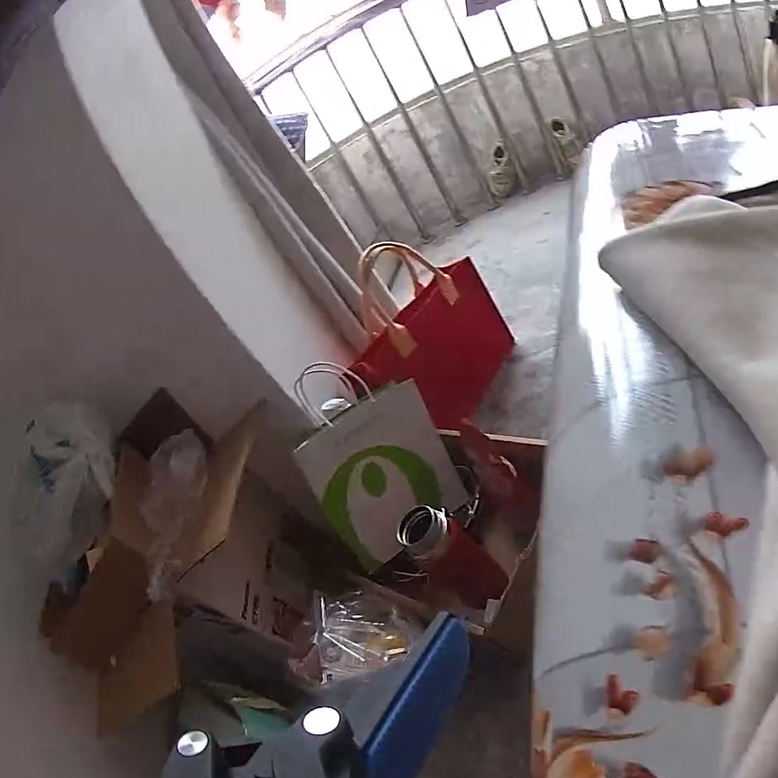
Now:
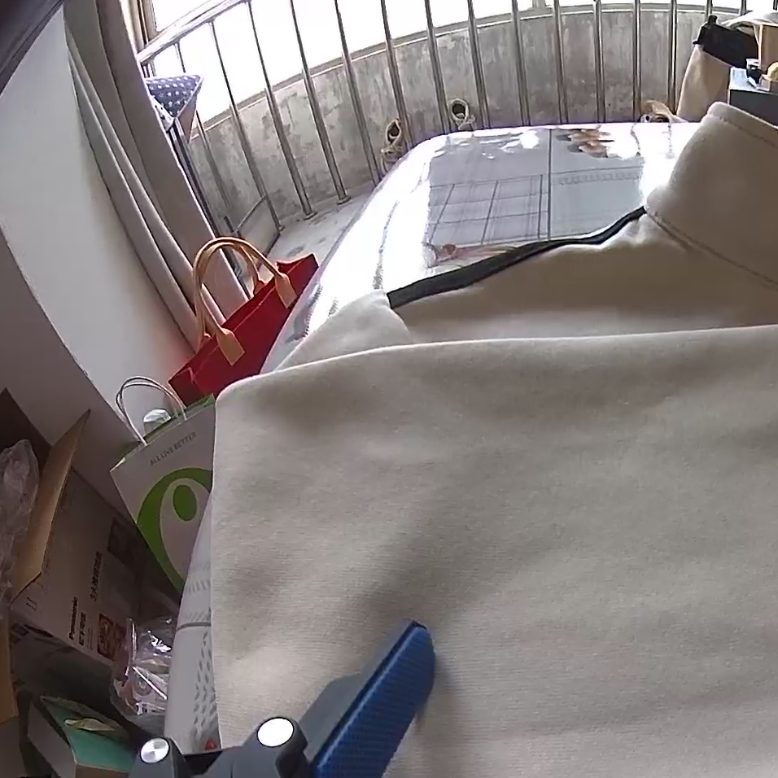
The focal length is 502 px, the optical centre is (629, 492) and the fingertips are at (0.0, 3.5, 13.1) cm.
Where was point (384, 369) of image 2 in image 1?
[766, 220]
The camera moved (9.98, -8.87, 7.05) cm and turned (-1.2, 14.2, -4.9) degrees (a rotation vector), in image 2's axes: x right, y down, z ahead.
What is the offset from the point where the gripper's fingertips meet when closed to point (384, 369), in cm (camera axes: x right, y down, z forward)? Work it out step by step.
Same point in image 1: (766, 220)
Lens distortion: too large to triangulate
Estimated depth ≈ 14.2 cm
Right of the camera ≈ -7.8 cm
Down from the camera ≈ -3.9 cm
Offset = (right, down, depth) − fingertips = (-7.8, -3.9, 14.2) − (0.0, 3.5, 13.1) = (-7.8, -7.4, 1.1) cm
Between the fingers? no
